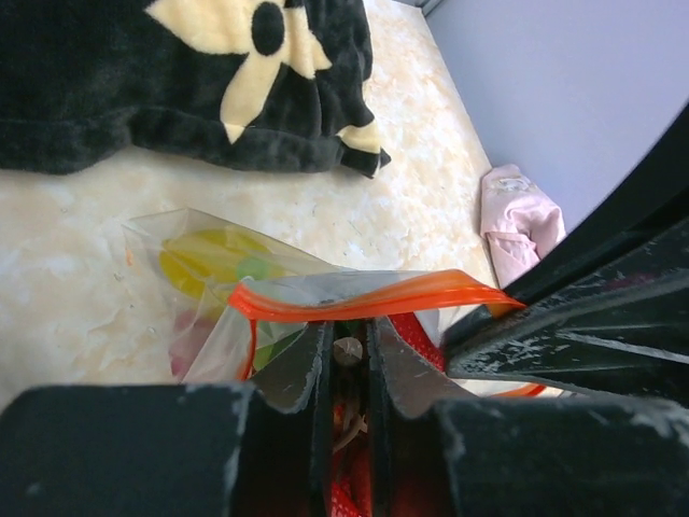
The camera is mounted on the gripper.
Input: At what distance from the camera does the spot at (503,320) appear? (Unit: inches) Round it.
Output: 5 inches
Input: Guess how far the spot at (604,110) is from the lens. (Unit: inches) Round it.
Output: 26 inches
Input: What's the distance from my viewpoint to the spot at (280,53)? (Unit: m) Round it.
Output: 0.31 meters
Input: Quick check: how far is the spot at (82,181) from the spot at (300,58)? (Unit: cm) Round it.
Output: 19 centimeters
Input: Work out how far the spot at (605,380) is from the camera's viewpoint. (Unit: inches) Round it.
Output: 5 inches
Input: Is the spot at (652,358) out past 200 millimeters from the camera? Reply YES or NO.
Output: NO
